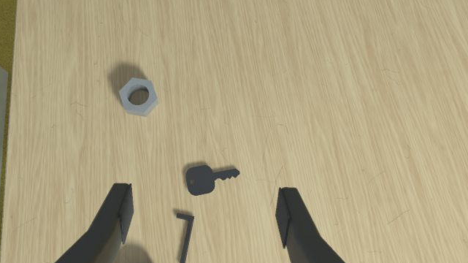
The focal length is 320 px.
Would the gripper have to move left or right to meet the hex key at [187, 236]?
Pretty sure it's left.
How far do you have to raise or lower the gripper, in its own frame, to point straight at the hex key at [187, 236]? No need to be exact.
144 millimeters down relative to the gripper axis.
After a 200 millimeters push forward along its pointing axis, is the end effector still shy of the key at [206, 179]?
Nope
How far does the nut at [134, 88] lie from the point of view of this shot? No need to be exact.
It's 314 millimeters away.
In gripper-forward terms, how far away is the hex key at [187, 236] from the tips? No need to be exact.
118 millimeters forward.
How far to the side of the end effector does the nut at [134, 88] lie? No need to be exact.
Just about 71 millimeters to the left.
